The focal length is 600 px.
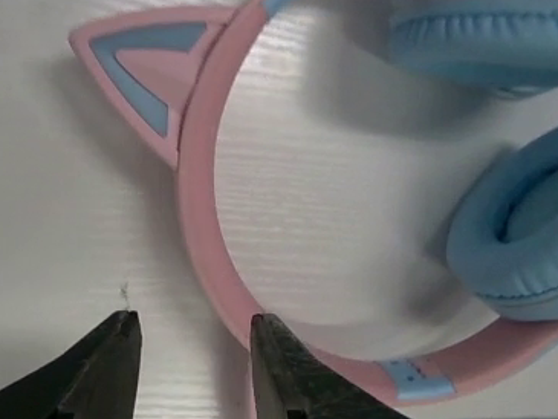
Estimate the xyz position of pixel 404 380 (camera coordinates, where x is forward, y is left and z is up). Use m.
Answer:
(0.227, -0.047, -0.065)

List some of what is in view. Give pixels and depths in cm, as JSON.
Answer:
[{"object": "pink headband", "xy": [211, 190], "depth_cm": 19.7}]

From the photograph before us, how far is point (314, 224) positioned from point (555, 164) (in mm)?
92

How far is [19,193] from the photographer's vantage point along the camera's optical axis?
0.195m

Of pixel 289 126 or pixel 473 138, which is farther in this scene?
pixel 473 138

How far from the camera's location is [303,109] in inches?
9.17

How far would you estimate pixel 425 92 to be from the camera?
25.3cm

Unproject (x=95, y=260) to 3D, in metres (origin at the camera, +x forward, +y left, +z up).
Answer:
(0.205, 0.065, -0.018)

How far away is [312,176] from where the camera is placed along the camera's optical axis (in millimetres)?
236

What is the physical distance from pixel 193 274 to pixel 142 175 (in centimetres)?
4.1

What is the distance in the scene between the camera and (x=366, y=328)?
248mm

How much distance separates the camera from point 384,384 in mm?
224

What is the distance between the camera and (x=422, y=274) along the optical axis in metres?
0.257

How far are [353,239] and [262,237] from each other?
0.128ft

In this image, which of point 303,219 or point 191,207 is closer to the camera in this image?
point 191,207

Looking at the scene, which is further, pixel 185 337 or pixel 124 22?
pixel 185 337

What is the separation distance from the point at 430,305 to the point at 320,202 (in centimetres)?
6.8

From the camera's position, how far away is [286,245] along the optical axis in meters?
0.233
